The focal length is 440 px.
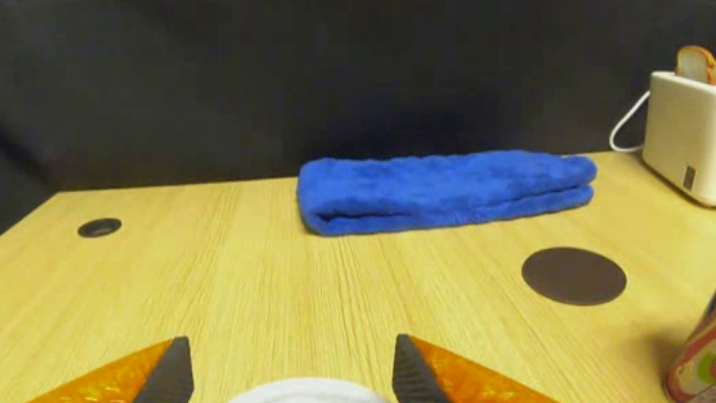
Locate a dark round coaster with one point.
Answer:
[573,276]

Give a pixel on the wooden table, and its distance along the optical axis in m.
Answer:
(229, 286), 0.371 m

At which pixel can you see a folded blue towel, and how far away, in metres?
(441, 188), 0.511 metres

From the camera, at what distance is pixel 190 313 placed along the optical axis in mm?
329

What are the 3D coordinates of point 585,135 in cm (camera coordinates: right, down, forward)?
(37.8, -11.3, 63.6)

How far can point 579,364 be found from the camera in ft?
0.813

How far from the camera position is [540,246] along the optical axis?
0.413m

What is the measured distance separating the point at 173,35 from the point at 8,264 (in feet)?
1.269

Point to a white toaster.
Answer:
(708, 134)

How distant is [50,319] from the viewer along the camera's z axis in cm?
29.2

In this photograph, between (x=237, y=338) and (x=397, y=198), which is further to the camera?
(x=397, y=198)

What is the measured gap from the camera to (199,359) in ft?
0.892

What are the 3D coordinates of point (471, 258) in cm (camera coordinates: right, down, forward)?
(11.1, 6.3, 40.6)

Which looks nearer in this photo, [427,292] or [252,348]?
[252,348]

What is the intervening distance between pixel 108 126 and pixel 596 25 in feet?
2.397

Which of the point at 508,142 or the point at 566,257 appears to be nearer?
the point at 566,257

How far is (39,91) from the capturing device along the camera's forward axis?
0.476 meters

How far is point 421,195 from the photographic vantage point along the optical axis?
497 millimetres

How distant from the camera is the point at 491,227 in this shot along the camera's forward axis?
1.531 ft

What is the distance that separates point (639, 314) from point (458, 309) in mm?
156

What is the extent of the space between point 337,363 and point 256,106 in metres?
0.414
